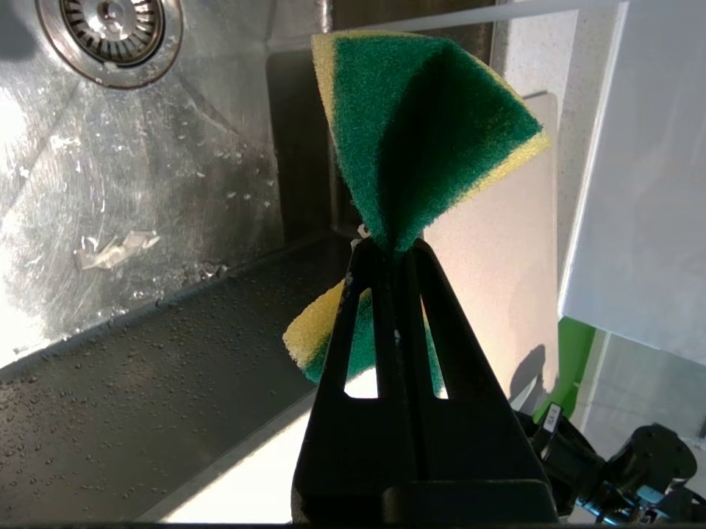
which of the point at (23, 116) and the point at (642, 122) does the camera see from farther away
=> point at (642, 122)
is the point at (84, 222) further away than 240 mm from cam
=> Yes.
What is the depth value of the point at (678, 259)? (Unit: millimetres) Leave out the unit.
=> 550
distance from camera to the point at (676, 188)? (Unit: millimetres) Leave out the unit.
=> 525
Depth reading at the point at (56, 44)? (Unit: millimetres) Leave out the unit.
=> 366
